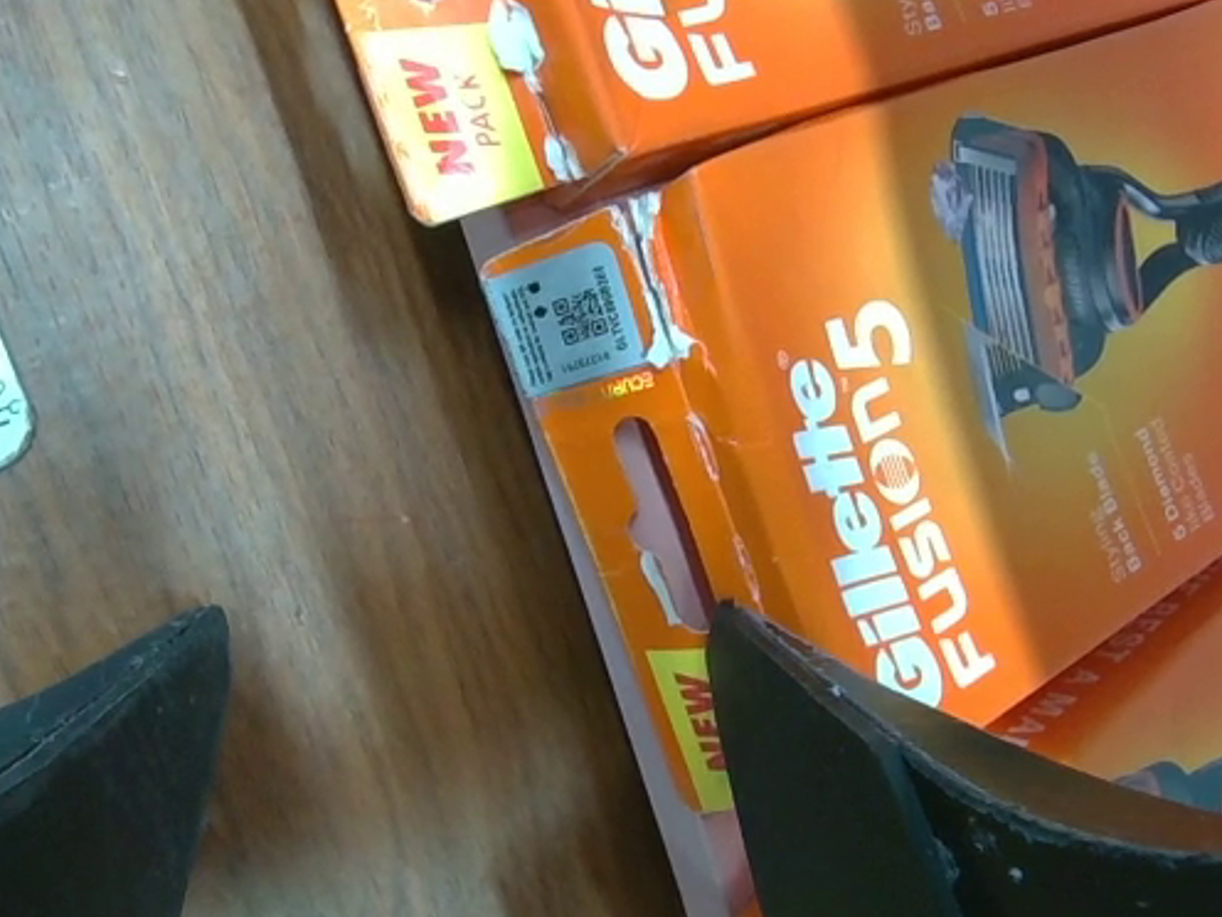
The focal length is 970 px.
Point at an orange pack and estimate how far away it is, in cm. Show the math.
Location: (890, 383)
Edge pixels: (854, 111), (1038, 689)
Apparent size = √((1038 − 854)² + (689 − 111)²) = 607 px
Physical size ≈ 9.9 cm
Distance from the camera = focal length × physical size / apparent size = 970 × 9.9 / 607 = 15.8 cm
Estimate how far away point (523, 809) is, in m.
0.185
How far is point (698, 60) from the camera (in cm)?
14.3
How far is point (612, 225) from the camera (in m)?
0.141
